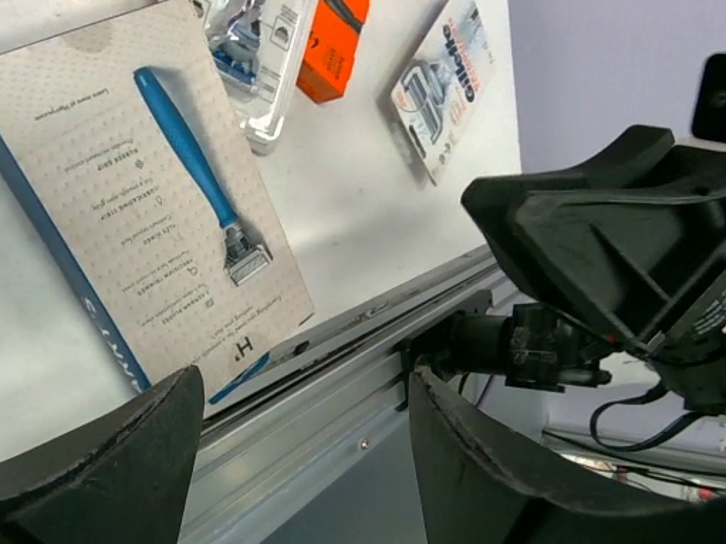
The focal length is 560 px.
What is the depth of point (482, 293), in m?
0.65
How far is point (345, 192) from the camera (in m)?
0.46
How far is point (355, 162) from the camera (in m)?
0.46
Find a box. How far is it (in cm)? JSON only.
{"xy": [56, 107], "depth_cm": 24.0}
